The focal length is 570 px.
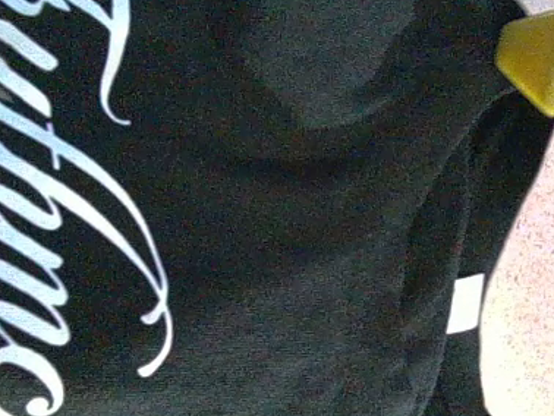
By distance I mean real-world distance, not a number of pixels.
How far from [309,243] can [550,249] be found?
9.53 inches

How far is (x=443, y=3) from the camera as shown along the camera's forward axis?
8.63 inches

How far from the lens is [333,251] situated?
0.619 feet

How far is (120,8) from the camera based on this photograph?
14.8 cm

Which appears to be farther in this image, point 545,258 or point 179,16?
point 545,258

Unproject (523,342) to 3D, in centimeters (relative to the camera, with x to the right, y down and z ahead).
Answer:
(15.2, 8.3, 34.3)

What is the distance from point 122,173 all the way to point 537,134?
190 mm

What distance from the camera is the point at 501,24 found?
0.760 feet

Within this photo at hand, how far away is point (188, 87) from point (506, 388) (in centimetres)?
27.5

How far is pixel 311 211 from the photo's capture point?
18.5 centimetres

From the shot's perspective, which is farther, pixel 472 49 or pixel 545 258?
pixel 545 258

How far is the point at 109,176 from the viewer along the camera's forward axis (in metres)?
0.147

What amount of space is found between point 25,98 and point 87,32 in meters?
0.023

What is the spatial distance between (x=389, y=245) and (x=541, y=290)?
20.3 cm

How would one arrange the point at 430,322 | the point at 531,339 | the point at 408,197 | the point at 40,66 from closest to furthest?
the point at 40,66, the point at 408,197, the point at 430,322, the point at 531,339

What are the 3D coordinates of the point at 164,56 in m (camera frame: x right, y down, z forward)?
(-0.030, -0.040, 0.156)

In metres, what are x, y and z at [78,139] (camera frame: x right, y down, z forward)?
(-0.049, -0.016, 0.142)

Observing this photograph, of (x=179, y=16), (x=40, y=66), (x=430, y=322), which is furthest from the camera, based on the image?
(x=430, y=322)

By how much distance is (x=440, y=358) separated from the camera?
0.241 metres

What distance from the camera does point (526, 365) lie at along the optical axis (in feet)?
1.140

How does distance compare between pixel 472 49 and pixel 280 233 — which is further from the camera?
pixel 472 49

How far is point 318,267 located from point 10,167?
96 mm

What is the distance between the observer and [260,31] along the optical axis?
172 millimetres
